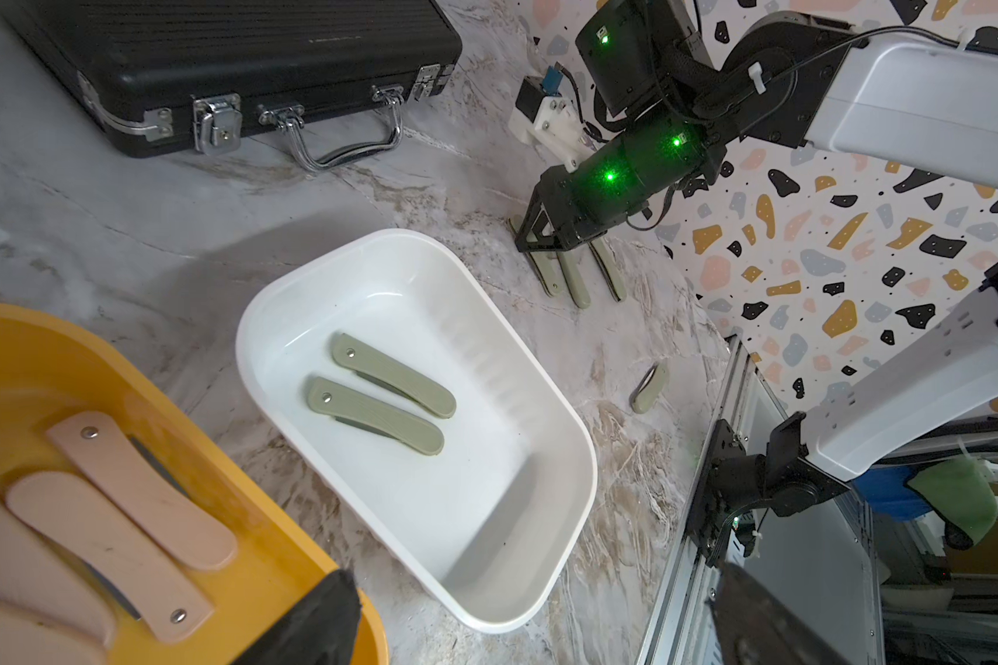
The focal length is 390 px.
For the part of the yellow tub @ (275, 564) to be deleted by the crop, which half of the frame should be trimmed off, left or right?
left

To push the yellow tub @ (275, 564) out of the shot without it ever being centred, should the camera turn right or left?
right

